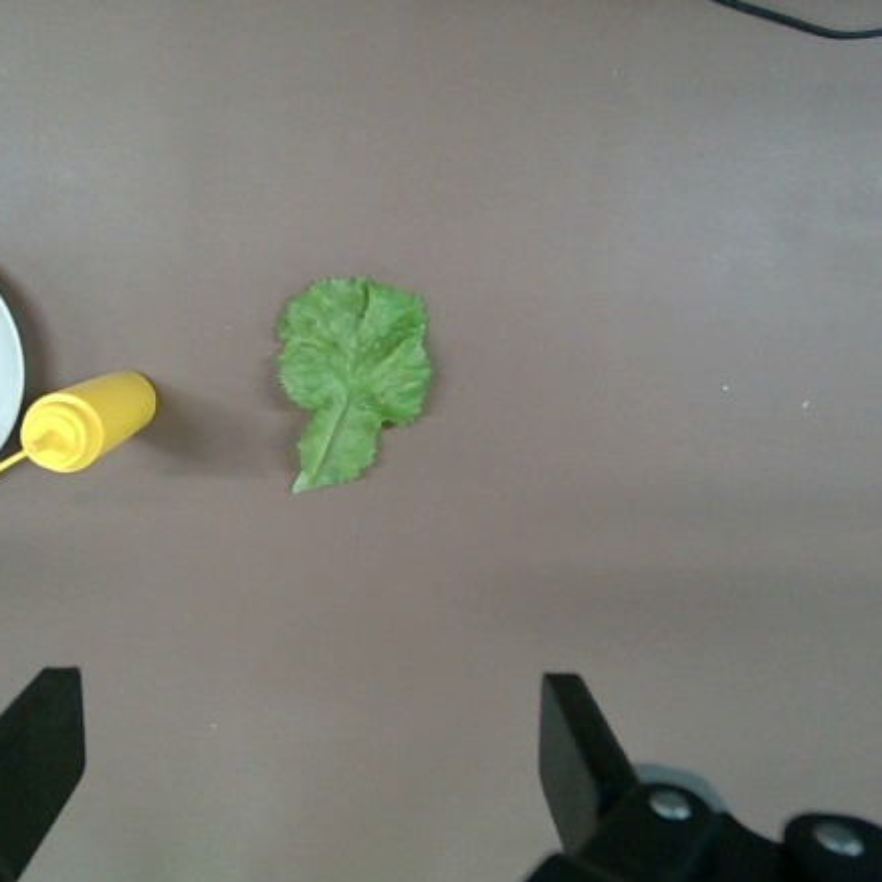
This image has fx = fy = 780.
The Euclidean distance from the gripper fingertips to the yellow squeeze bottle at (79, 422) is 32.7 centimeters.
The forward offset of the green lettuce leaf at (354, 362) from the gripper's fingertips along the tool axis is 41.6 centimeters.
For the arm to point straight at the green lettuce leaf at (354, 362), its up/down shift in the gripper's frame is 4.4 centimeters up.
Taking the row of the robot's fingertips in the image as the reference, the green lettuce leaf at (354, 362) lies above it.
